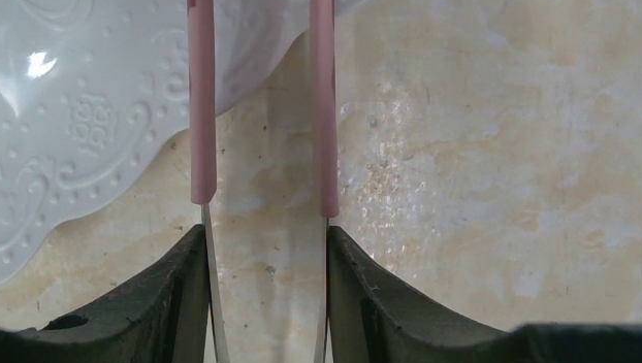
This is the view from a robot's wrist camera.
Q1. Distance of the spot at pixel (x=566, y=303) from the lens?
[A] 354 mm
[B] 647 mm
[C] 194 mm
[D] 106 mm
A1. [C]

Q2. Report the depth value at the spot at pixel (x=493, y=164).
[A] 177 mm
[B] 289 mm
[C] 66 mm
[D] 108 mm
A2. [A]

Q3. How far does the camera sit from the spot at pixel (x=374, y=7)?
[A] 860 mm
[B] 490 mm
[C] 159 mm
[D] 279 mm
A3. [C]

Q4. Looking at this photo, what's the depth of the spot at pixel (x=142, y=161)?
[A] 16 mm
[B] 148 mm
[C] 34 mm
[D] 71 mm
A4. [B]

